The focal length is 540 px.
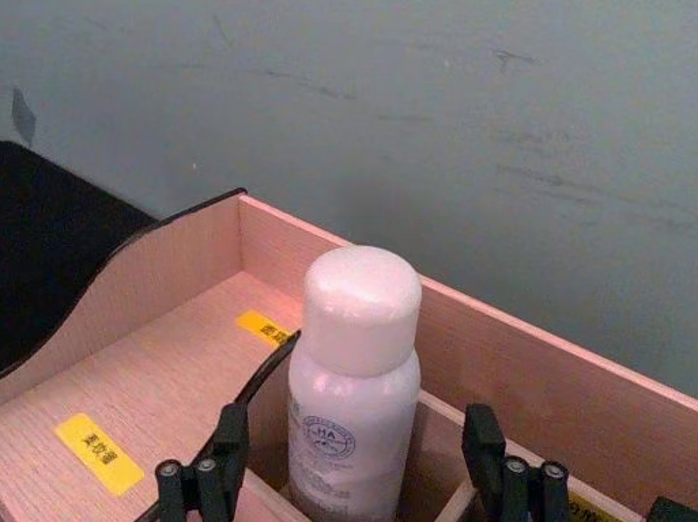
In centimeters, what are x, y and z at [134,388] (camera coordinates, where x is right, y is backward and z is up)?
(-10.4, -25.6, -6.2)

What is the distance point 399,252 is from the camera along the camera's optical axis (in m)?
0.383

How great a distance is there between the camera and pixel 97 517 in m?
0.203

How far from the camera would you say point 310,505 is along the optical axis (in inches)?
7.64

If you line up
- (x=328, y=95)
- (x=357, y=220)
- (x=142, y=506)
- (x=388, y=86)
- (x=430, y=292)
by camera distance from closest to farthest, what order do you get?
(x=142, y=506)
(x=430, y=292)
(x=388, y=86)
(x=328, y=95)
(x=357, y=220)

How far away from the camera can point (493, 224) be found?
328 mm

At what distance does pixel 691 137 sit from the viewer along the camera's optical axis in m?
0.247

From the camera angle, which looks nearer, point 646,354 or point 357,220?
point 646,354

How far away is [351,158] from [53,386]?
228 mm

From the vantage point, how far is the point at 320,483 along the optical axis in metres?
0.184

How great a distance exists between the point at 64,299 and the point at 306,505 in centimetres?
33.5

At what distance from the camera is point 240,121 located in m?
0.424

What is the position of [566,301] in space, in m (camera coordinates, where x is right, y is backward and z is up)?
(0.129, -0.321, -0.024)

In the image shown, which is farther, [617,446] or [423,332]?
[423,332]

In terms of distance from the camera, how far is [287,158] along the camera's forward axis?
409mm

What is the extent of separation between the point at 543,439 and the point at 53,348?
0.233 m

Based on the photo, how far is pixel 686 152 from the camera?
25.1 cm

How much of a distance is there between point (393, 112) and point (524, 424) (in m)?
0.197

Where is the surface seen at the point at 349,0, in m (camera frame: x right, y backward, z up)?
(0.000, -0.319, 0.157)

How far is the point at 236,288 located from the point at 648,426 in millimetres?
224

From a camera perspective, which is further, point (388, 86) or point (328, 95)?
point (328, 95)

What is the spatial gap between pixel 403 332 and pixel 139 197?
491 mm

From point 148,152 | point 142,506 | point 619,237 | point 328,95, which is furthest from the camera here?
point 148,152
